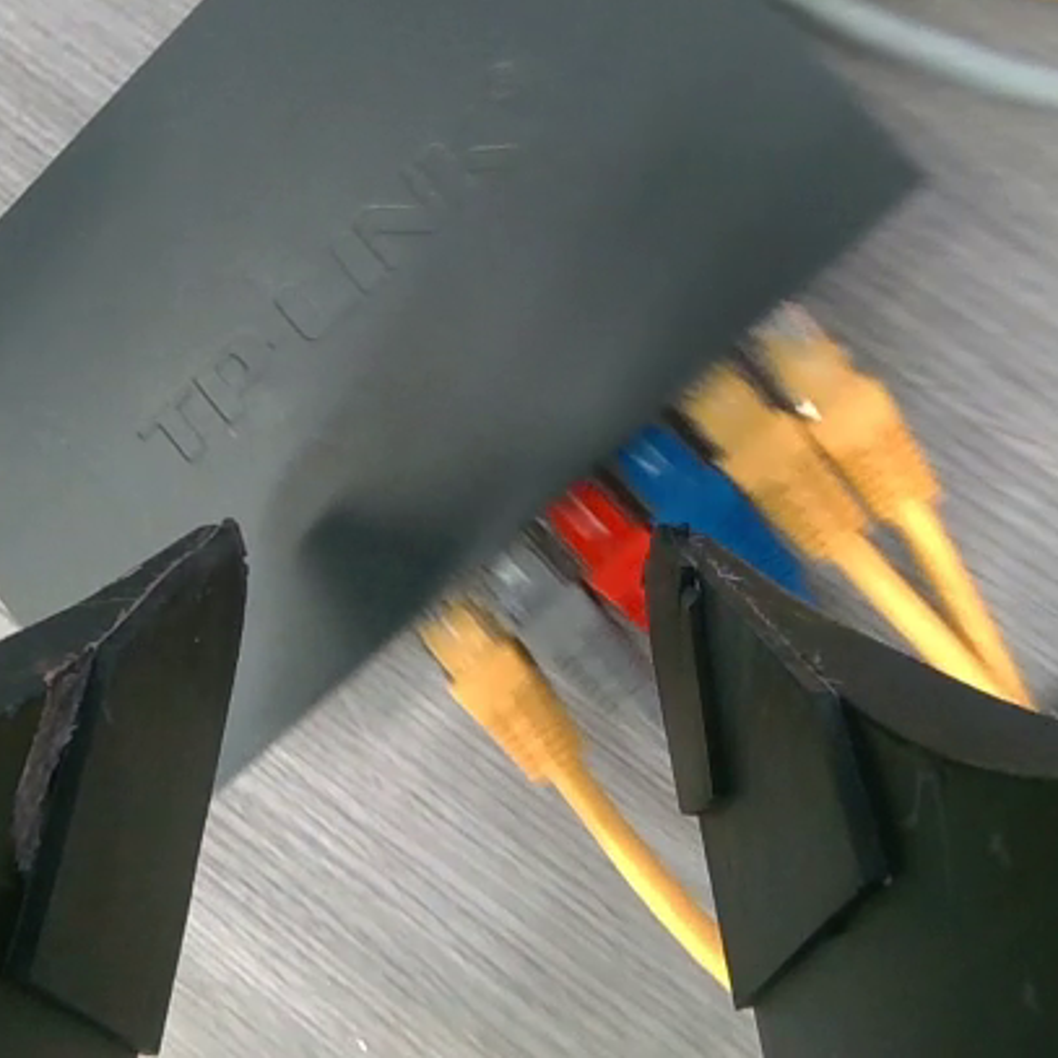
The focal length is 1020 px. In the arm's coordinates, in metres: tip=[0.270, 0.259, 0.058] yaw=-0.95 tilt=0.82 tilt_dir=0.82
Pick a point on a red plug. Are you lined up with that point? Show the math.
Red plug: at (604, 536)
Where the gripper would land if lowered straight down: (462, 542)
Error right in the image ≈ 0.022 m
Error up in the image ≈ -0.001 m
Image right, in the arm's axes = (cos(yaw), sin(yaw)) = (cos(-0.95), sin(-0.95)) = (0.582, -0.813)
Image up, in the arm's axes = (-sin(yaw), cos(yaw)) = (0.813, 0.582)
Move = error right * image right + error up * image up = 0.022 * (0.582, -0.813) + (-0.001) * (0.813, 0.582) = (0.012, -0.018) m
New position = tip + move = (0.270, 0.259) + (0.012, -0.018) = (0.282, 0.241) m
Length of the move = sqrt(0.012^2 + (-0.018)^2) = 0.022 m
Lined up (within 0.02 m)? 0.022 >= 0.02, so no
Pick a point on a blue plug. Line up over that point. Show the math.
Blue plug: at (674, 484)
Where the gripper would land if lowered straight down: (462, 542)
Error right in the image ≈ 0.033 m
Error up in the image ≈ 0.010 m
Image right, in the arm's axes = (cos(yaw), sin(yaw)) = (cos(-0.95), sin(-0.95)) = (0.582, -0.813)
Image up, in the arm's axes = (-sin(yaw), cos(yaw)) = (0.813, 0.582)
Move = error right * image right + error up * image up = 0.033 * (0.582, -0.813) + 0.010 * (0.813, 0.582) = (0.027, -0.021) m
New position = tip + move = (0.270, 0.259) + (0.027, -0.021) = (0.297, 0.238) m
Length of the move = sqrt(0.027^2 + (-0.021)^2) = 0.034 m
Lined up before moving (within 0.02 m)? 0.034 >= 0.02, so no
